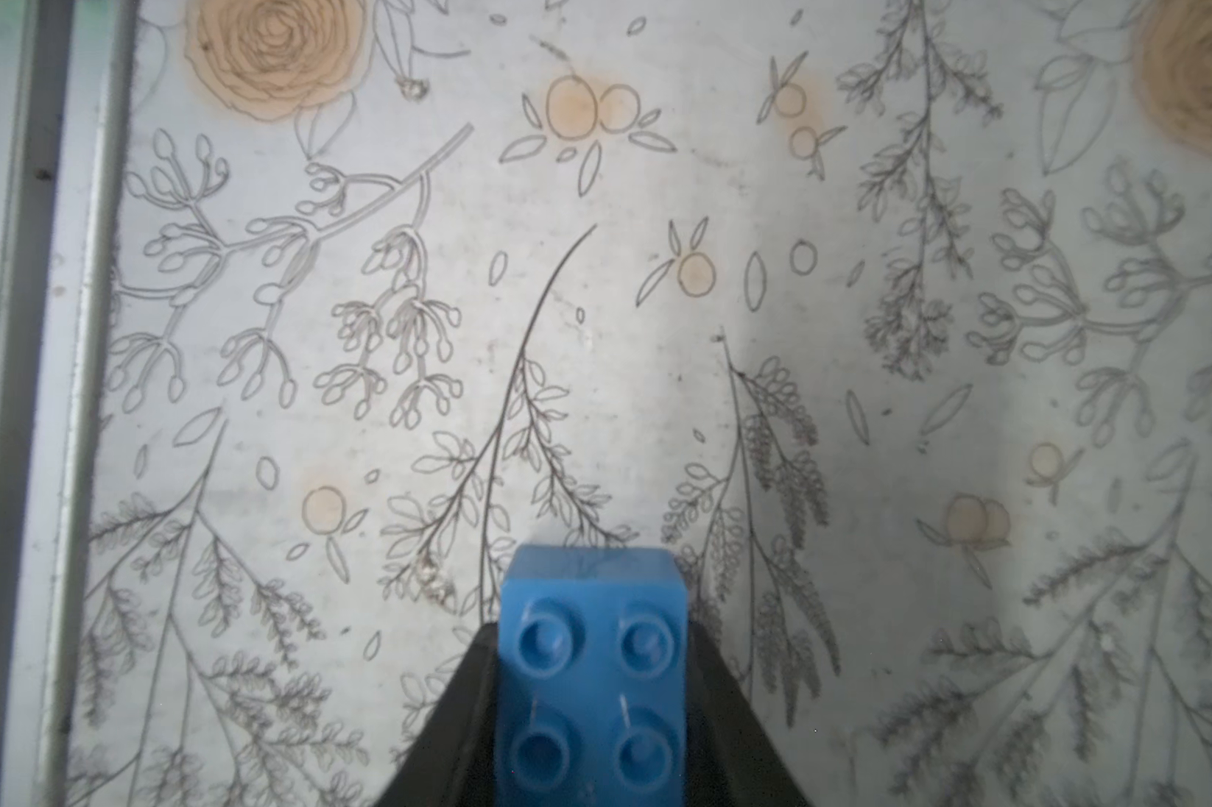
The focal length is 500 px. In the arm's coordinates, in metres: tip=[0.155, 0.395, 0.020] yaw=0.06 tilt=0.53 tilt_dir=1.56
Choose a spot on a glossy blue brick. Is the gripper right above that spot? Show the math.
Glossy blue brick: at (595, 696)
Going straight down, the gripper lands at: (593, 649)
Offset right in the picture: about -0.001 m
Offset up in the picture: about 0.000 m
Picture right, in the arm's axes = (cos(yaw), sin(yaw)) = (cos(0.06), sin(0.06)) = (0.998, 0.060)
Picture up, in the arm's axes = (-sin(yaw), cos(yaw)) = (-0.060, 0.998)
Move = offset right * picture right + offset up * picture up = -0.001 * (0.998, 0.060) + 0.000 * (-0.060, 0.998) = (-0.001, 0.000) m
Goal = tip + move = (0.155, 0.395) + (-0.001, 0.000) = (0.154, 0.395) m
Distance to move = sqrt((-0.001)^2 + 0.000^2) = 0.001 m
Lined up (within 0.02 m)? 0.001 < 0.02, so yes
